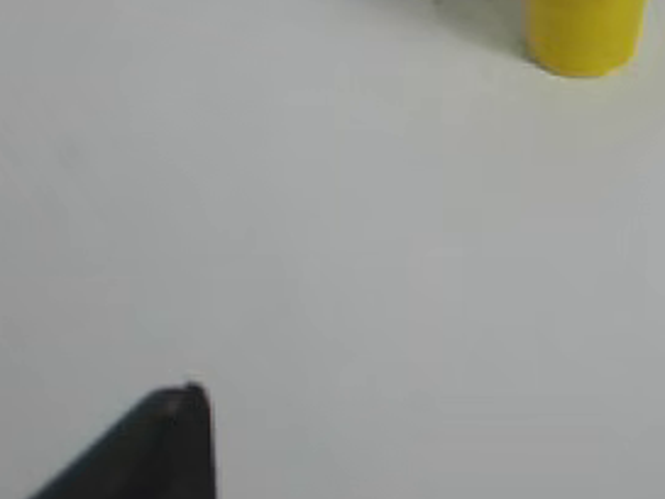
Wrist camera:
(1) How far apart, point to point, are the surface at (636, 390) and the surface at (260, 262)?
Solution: That's roughly 143 mm.
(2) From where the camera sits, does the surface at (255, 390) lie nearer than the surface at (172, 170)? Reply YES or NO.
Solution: YES
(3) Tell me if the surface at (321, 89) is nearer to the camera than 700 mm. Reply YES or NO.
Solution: YES
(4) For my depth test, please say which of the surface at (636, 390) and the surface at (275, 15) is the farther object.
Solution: The surface at (275, 15) is farther.
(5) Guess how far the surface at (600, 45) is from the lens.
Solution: About 482 mm.
